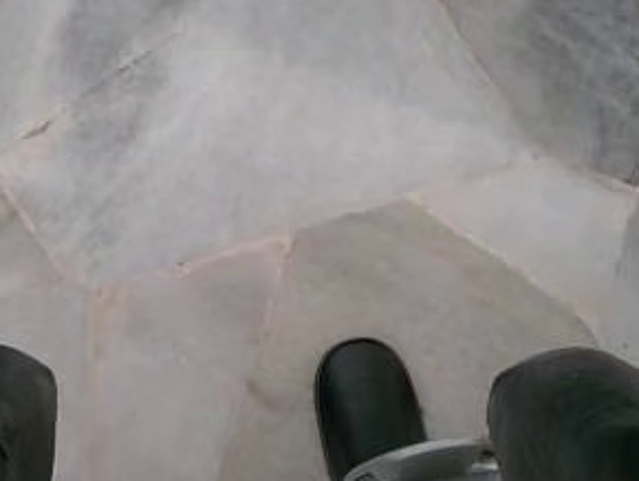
point 236,182 → point 534,166 length (inches) = 8.1
point 518,47 → point 571,446 length (inches) = 23.9
point 468,385 → point 269,173 length (inches) = 8.0
point 269,173 camera distance (inches) = 25.3
